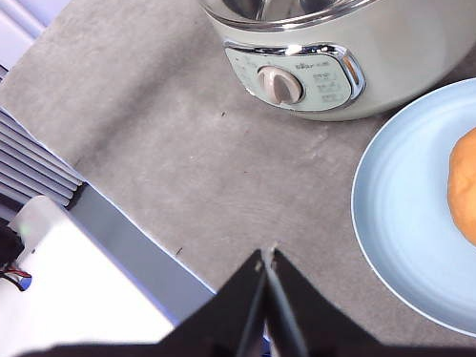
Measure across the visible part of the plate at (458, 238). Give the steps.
Real size ≈ 19.1 cm
Opposite edges: (458, 83), (458, 331)
Size in the image = 331 - 83 = 248 px
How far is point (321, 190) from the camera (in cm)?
38.3
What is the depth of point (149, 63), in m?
0.57
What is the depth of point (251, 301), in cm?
9.6
